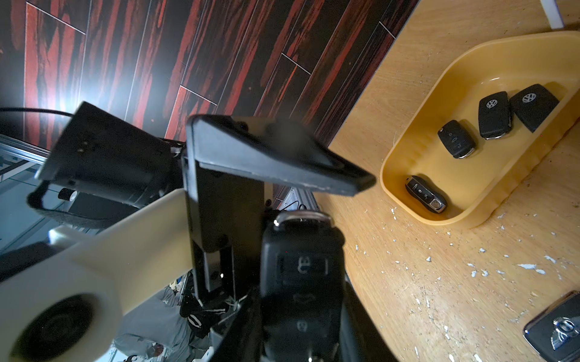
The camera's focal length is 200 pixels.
Operator: The tray @ <506, 64> and the black car key @ <456, 138>: distance?
Robot: 4 inches
Operator: please estimate depth for the black car key @ <456, 138>
Robot: 13 inches
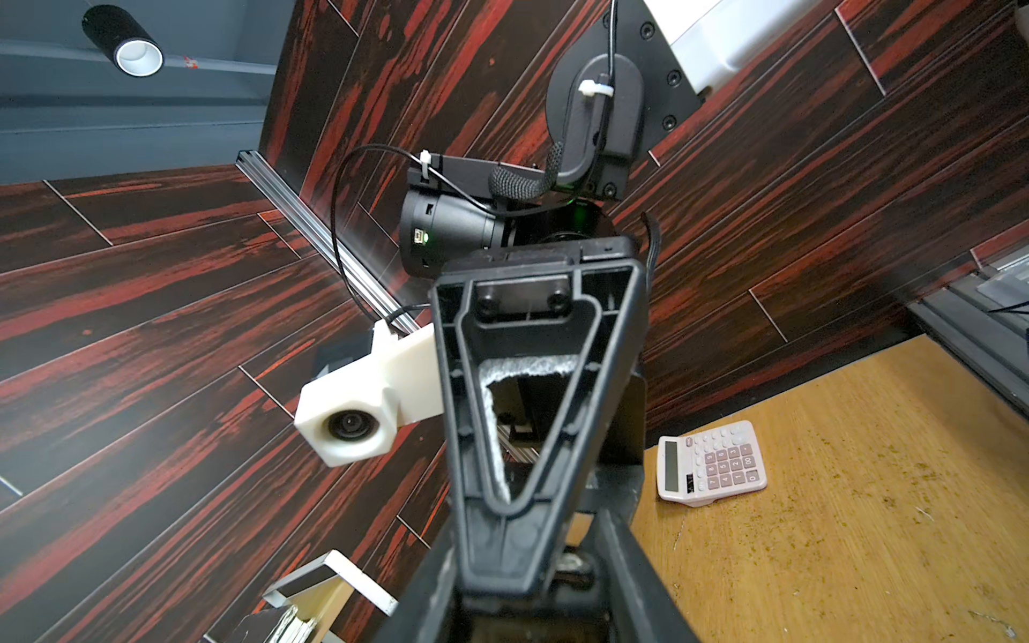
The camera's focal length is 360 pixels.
Operator: please estimate depth for the calculator
Robot: 21 inches
